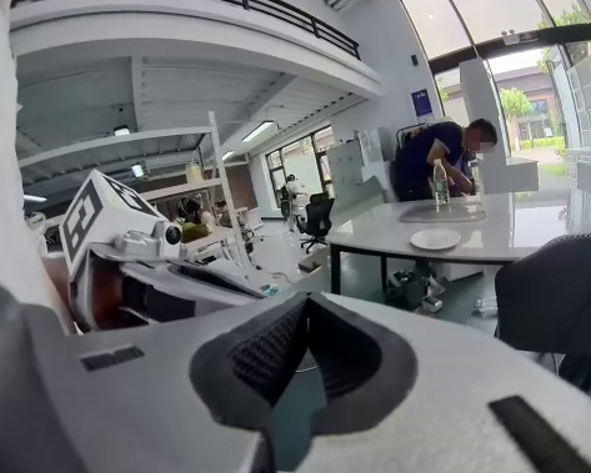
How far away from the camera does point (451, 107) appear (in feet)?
7.544

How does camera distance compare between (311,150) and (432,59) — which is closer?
(432,59)

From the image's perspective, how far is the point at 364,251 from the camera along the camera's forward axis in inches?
26.51

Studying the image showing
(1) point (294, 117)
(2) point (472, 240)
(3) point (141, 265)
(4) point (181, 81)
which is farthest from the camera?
(1) point (294, 117)

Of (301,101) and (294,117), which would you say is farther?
(294,117)

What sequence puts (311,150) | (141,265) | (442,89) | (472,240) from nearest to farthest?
1. (141,265)
2. (472,240)
3. (442,89)
4. (311,150)

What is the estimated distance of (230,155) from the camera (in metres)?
4.875

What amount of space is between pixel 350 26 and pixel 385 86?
6.017ft

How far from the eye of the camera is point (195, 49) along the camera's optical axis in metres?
1.108

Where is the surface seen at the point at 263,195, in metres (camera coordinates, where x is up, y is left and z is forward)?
(1.223, 0.992, 5.557)

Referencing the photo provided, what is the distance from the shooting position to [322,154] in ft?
15.420

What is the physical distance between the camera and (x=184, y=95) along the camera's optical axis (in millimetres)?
2126

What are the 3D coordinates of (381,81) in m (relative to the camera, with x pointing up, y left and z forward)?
(3.057, -1.732, 2.749)

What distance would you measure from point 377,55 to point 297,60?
240.0cm

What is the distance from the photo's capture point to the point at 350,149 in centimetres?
355.8

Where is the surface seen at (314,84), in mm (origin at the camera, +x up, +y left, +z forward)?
(2734, -308, 2702)

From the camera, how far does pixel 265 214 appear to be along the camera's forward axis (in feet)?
18.803

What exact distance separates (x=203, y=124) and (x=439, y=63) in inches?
192.41

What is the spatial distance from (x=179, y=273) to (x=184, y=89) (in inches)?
125.04

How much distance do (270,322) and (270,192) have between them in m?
5.520

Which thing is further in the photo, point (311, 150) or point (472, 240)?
point (311, 150)

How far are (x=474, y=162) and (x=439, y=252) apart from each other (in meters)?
3.081

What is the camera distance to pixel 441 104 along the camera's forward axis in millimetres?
2330
